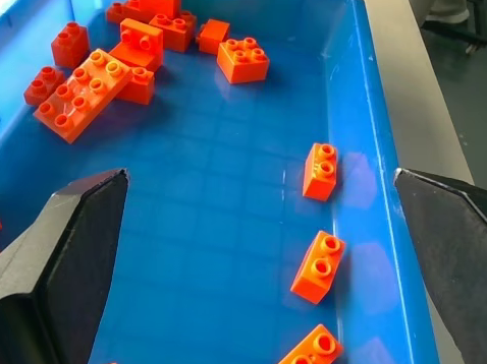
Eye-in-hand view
Query: What's the camera depth reading for the orange brick at (313, 283)?
Result: 7.6 in
Query: Let's figure out how wide the orange brick at (313, 283) is.
Result: 0.6 in
Query: How long is the orange brick at (313, 283) physically?
Result: 1.3 in
